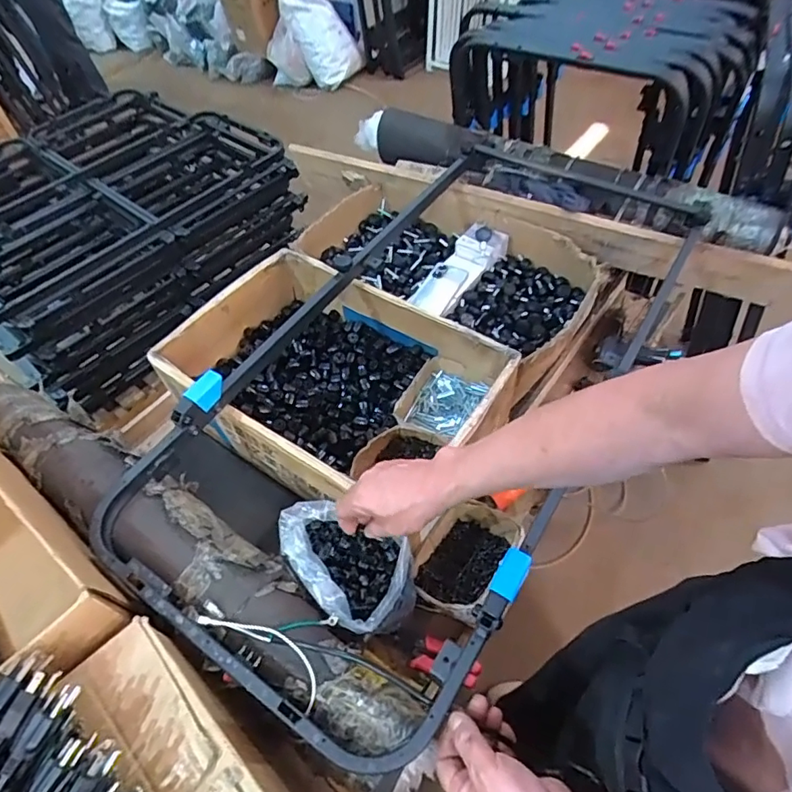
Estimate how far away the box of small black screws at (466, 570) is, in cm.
80.3
